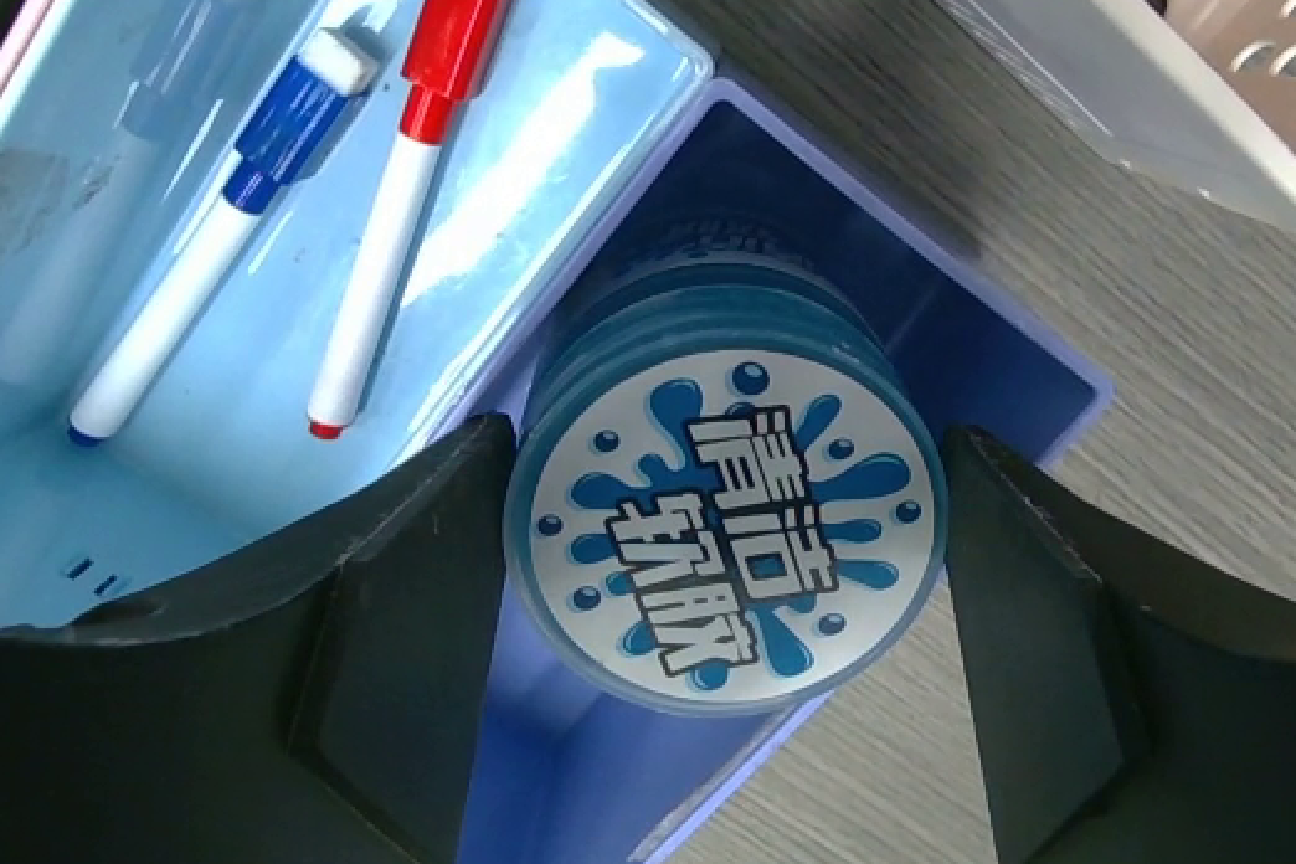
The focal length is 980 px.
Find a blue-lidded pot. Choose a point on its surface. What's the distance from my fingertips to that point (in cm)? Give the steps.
Where the fingertips would meet: at (730, 442), depth ≈ 14.9 cm
Blue-lidded pot: at (726, 530), depth ≈ 13.2 cm
Forward = object depth - fingertip depth = 13.2 - 14.9 = -1.7 cm
Right of the fingertips ≈ 0.0 cm
Down from the fingertips ≈ 1.0 cm
Distance = √(forward² + right² + down²) = √((-1.7)² + 0.0² + 1.0²) = 2.0 cm
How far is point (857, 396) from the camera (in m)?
0.126
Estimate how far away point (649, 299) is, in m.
0.137
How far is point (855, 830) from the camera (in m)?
0.253
